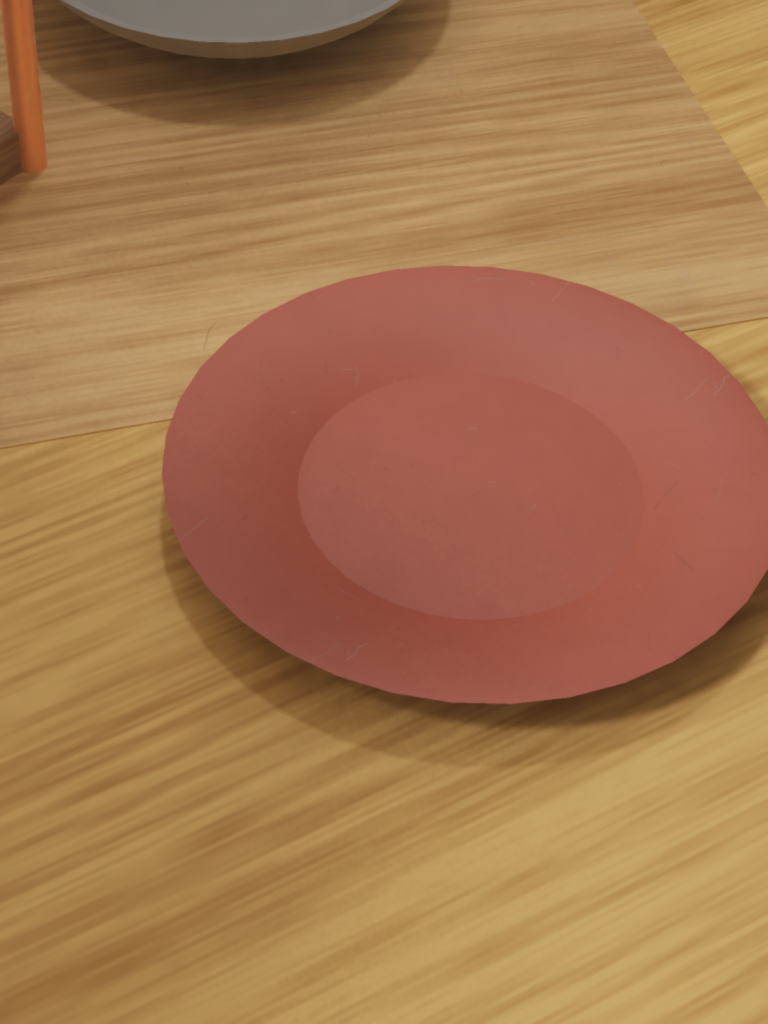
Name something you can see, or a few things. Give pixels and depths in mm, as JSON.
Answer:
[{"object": "plate", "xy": [471, 484], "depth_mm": 633}]

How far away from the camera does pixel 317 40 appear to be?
753 millimetres

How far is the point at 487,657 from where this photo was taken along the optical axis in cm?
57.8

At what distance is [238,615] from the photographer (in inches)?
22.88

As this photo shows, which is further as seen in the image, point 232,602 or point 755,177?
point 755,177

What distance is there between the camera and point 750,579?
596 mm

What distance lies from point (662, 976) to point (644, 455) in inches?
6.82

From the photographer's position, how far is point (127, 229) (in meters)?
0.72

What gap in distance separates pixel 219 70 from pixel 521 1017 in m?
0.39

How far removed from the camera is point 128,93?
769 mm

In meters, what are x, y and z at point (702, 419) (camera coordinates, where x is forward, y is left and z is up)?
(0.644, -0.093, 0.027)

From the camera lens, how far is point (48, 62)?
0.78 meters

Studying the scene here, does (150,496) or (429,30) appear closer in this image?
(150,496)

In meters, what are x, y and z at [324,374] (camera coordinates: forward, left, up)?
(0.657, 0.018, 0.041)

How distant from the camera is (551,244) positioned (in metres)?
0.72

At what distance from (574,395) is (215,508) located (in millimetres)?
120

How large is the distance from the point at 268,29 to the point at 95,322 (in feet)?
0.54

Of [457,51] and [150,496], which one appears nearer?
[150,496]
